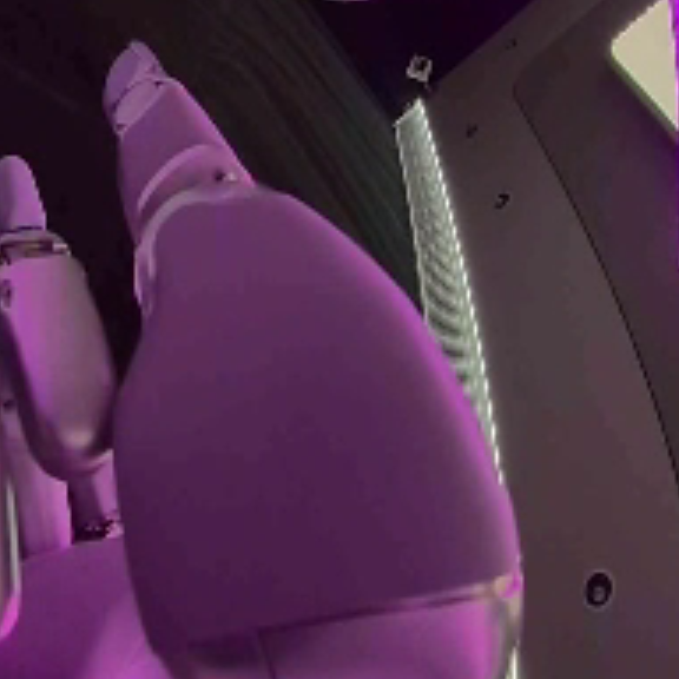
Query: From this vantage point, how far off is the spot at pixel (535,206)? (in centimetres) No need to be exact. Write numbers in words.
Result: Two hundred fifteen centimetres
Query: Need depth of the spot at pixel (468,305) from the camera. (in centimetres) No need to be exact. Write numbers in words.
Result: Two hundred eighteen centimetres
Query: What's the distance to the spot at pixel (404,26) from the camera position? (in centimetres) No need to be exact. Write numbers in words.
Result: Two hundred eighty-three centimetres
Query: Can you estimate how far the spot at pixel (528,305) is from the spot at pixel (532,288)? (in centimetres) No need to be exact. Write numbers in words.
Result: Seven centimetres
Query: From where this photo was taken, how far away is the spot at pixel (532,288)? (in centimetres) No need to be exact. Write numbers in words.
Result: Two hundred centimetres
